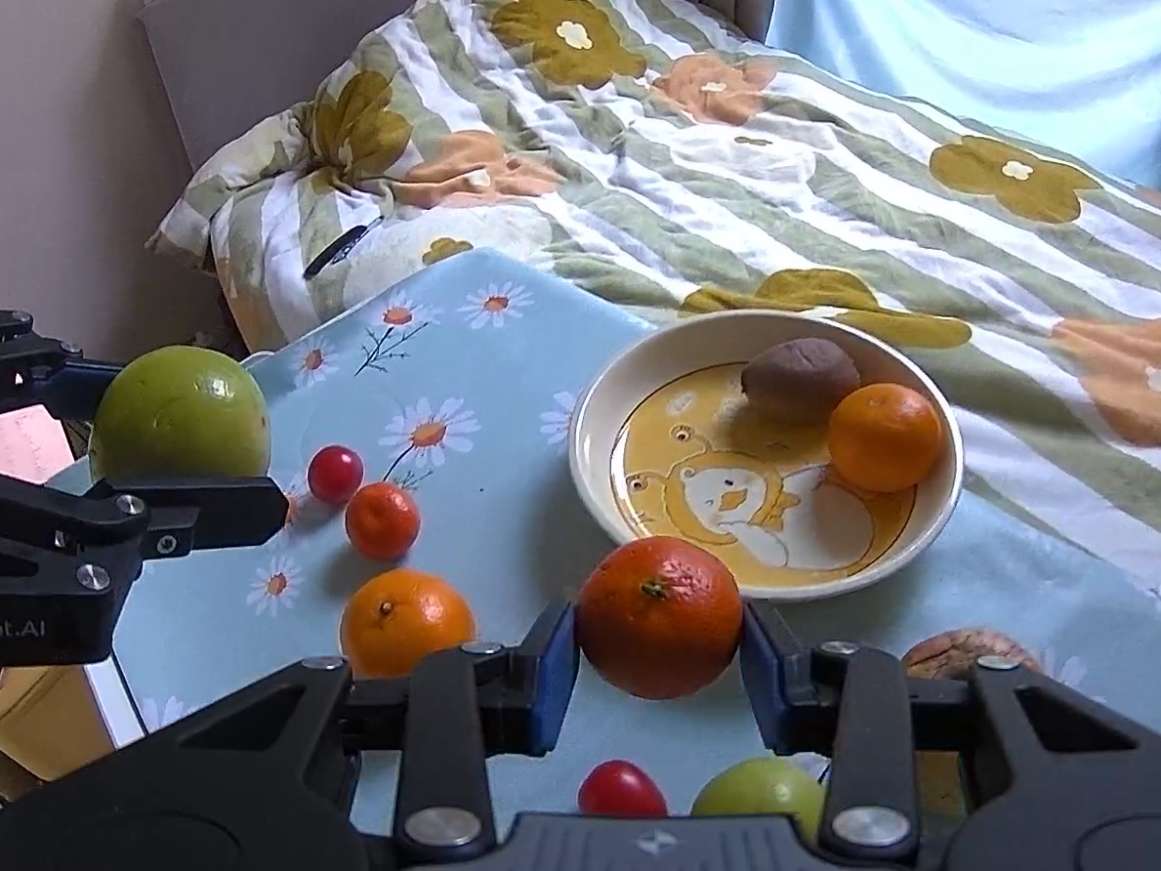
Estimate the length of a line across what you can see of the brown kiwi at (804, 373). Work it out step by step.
Actual size ≈ 5.6 cm
Opposite edges: (765, 416), (833, 342)
Apparent size = √((833 − 765)² + (416 − 342)²) = 100 px
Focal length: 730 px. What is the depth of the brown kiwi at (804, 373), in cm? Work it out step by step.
Distance = focal length × actual size ÷ apparent size = 730 × 5.6 ÷ 100 = 40.9 cm
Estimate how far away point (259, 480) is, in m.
0.156
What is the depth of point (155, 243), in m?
1.004
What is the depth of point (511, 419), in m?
0.419
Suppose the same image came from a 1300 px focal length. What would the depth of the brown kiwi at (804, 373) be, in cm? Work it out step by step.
Distance = focal length × actual size ÷ apparent size = 1300 × 5.6 ÷ 100 = 72.8 cm
